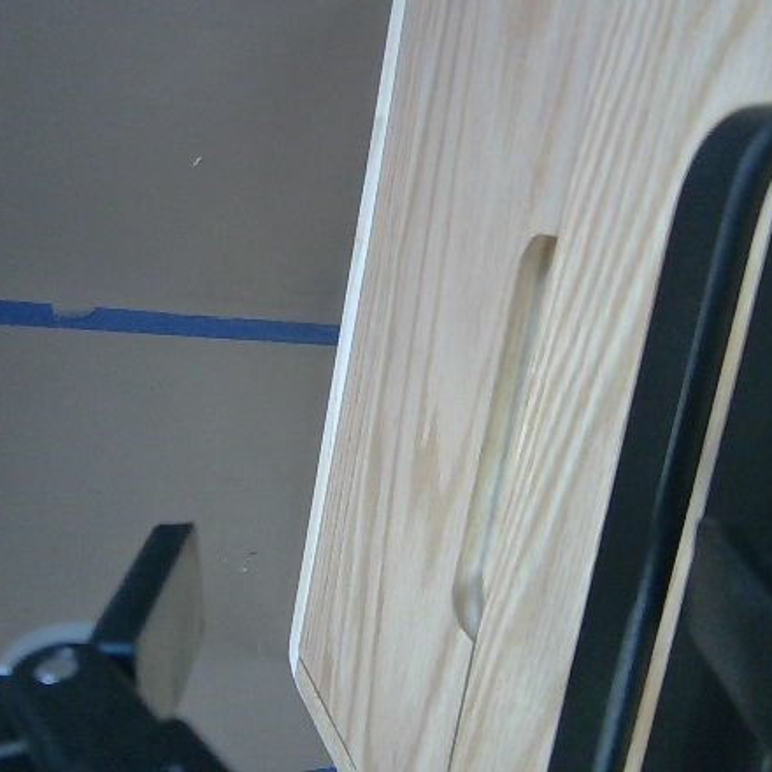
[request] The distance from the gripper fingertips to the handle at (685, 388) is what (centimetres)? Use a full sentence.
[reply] The gap between the jaw tips and the handle at (685, 388) is about 5.6 centimetres.
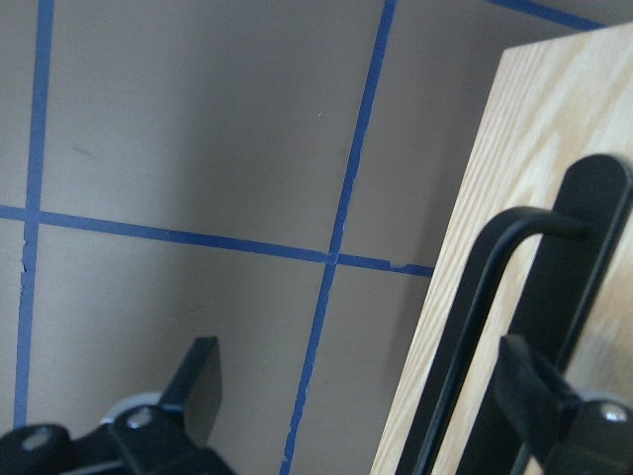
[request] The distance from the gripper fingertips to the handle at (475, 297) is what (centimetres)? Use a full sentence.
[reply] The gap between the jaw tips and the handle at (475, 297) is about 4.3 centimetres.
